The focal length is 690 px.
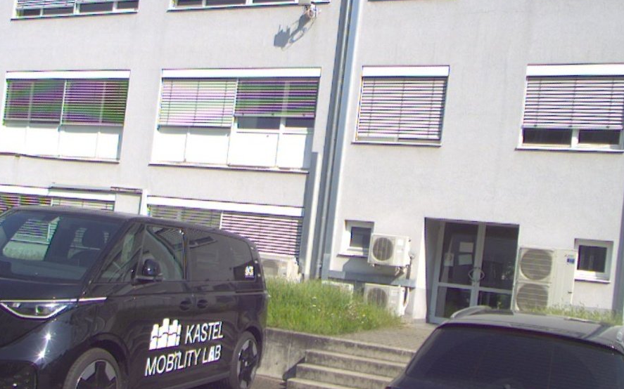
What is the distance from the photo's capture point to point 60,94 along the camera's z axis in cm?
1887

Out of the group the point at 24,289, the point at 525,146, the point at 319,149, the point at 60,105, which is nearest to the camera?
the point at 24,289

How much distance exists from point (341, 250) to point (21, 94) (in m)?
10.5

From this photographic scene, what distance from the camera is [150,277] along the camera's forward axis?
5991mm

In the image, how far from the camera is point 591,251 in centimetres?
1356

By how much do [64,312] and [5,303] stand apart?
43 centimetres

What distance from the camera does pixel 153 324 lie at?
6011 millimetres

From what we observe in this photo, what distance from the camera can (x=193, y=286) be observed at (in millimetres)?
6927

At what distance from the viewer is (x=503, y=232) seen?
16938 mm

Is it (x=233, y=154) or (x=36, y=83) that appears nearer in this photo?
(x=233, y=154)

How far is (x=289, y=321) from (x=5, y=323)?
552 centimetres

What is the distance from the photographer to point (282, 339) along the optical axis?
375 inches

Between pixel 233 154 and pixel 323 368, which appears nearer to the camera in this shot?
pixel 323 368

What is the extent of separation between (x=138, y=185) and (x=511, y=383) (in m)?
14.5

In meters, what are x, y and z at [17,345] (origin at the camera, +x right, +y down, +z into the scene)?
(-2.19, 1.07, 4.97)

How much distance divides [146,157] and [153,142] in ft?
1.28

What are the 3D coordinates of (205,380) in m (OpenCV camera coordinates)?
(-1.14, 1.89, 7.15)

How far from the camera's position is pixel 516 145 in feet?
46.6

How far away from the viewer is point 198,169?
16801 mm

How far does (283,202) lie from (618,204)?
270 inches

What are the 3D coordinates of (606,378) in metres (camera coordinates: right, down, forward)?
(1.63, 0.99, 3.87)

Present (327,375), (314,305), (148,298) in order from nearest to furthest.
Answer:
(148,298), (327,375), (314,305)

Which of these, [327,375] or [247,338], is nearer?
[247,338]
